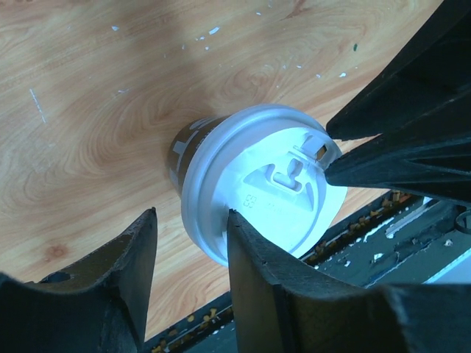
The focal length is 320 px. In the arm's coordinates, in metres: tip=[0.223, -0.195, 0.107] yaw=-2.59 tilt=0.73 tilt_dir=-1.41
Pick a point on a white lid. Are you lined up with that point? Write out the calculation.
White lid: pixel (255, 172)
Where the gripper would land if lowered vertically: (191, 216)
Error right in the picture ≈ 0.028 m
Error up in the picture ≈ 0.021 m
Picture right, in the arm's axes = (cos(yaw), sin(yaw)) = (cos(-2.59), sin(-2.59)) = (-0.852, -0.524)
Picture up, in the arm's axes = (-sin(yaw), cos(yaw)) = (0.524, -0.852)
Move = error right × picture right + error up × picture up = 0.028 × (-0.852, -0.524) + 0.021 × (0.524, -0.852) = (-0.013, -0.033) m
Target = tip + move = (0.223, -0.195) + (-0.013, -0.033) = (0.210, -0.228) m
Distance to move = √((-0.013)² + (-0.033)²) = 0.035 m
Lined up (within 0.02 m)? 0.035 ≥ 0.02, so no
